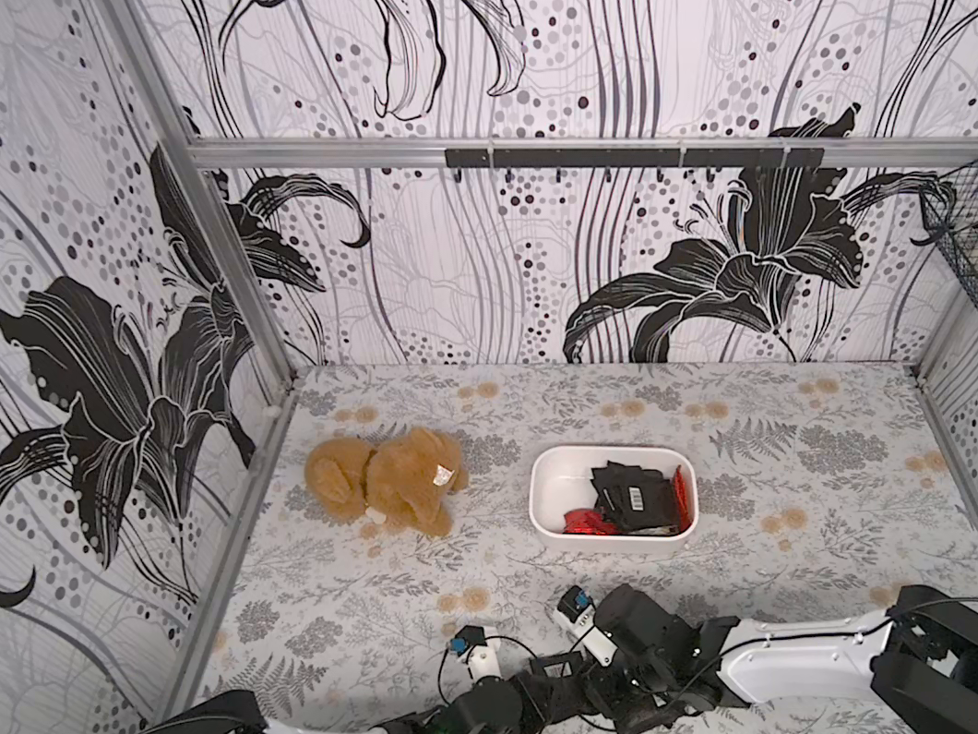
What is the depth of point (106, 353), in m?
0.802
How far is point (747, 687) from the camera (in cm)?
62.0
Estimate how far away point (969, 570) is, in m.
0.979
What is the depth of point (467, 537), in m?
1.020
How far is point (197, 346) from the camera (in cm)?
100.5
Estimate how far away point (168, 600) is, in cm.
93.6
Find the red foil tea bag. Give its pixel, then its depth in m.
(576, 520), 1.002 m
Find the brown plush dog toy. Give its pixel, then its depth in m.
(411, 480), 0.943 m
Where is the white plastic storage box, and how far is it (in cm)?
(559, 476), 106.7 cm
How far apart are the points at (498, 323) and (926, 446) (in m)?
0.758
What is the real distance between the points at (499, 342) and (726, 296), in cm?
41.2
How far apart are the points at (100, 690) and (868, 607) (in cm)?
99.1
